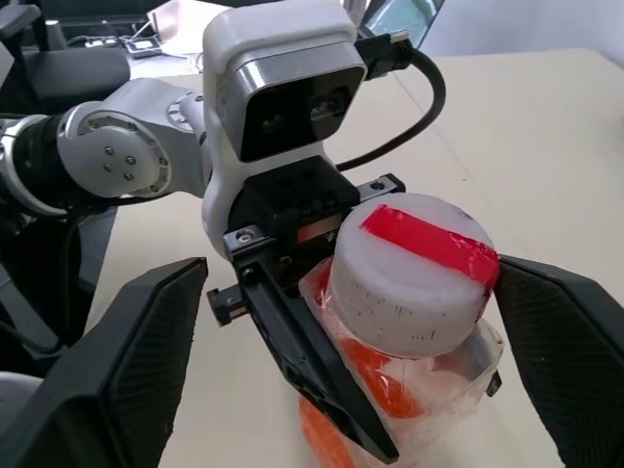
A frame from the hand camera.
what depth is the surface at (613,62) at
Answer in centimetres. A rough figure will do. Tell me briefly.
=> I'd say 70 cm.
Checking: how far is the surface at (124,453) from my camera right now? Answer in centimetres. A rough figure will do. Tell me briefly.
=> 6 cm from the camera.
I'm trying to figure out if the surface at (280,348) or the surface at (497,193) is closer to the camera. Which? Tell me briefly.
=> The surface at (280,348) is closest.
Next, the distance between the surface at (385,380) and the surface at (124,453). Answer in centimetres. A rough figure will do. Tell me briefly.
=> Approximately 7 cm.
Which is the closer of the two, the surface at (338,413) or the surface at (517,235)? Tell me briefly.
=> The surface at (338,413), I think.
